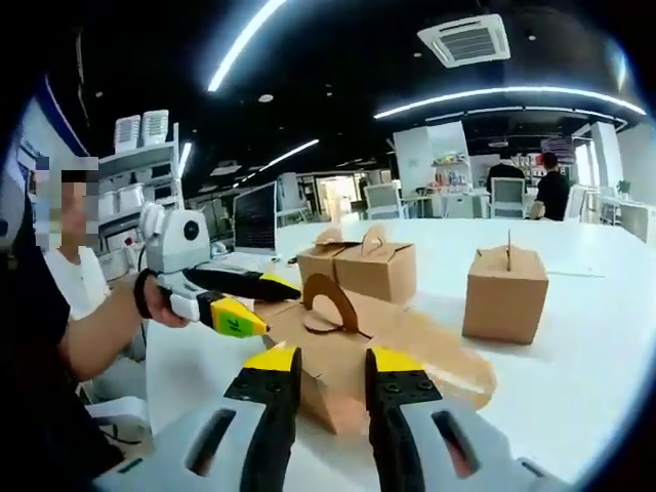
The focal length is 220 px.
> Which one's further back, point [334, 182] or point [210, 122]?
point [334, 182]
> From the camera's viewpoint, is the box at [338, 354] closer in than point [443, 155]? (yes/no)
yes
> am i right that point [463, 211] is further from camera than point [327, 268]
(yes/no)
yes
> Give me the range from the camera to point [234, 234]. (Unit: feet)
3.0
